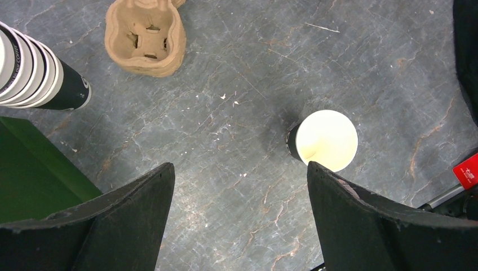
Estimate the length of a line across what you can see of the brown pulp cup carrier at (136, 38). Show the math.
Actual span ~ 11.2 cm
Edges: (105, 38), (185, 38)
Span in the image = 185 - 105 = 80 px
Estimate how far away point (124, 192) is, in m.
0.10
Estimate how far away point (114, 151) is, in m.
0.41
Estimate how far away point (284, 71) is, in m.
0.45
